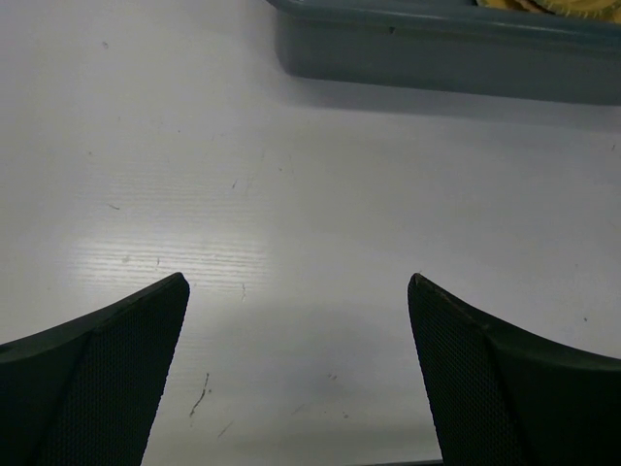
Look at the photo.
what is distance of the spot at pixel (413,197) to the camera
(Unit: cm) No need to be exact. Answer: Approximately 41 cm.
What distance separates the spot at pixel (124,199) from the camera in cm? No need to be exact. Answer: Estimated at 36 cm.
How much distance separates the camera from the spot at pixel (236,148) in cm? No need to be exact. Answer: Maybe 39 cm.
